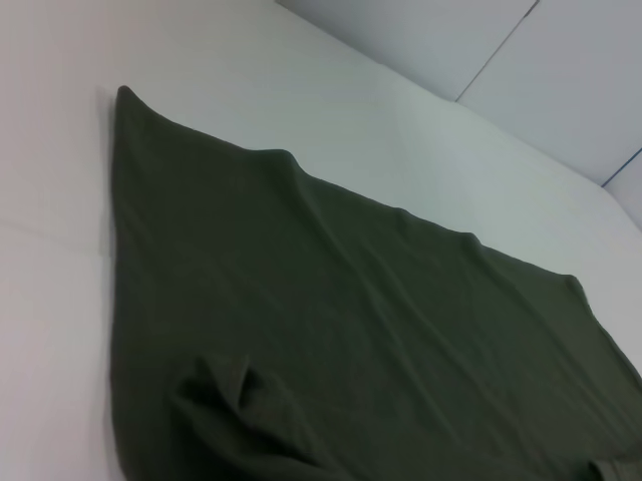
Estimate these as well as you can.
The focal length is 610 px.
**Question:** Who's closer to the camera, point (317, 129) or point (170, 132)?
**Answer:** Point (170, 132).

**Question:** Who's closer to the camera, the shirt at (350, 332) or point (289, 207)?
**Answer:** The shirt at (350, 332).

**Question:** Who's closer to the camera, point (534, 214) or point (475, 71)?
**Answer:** Point (534, 214).

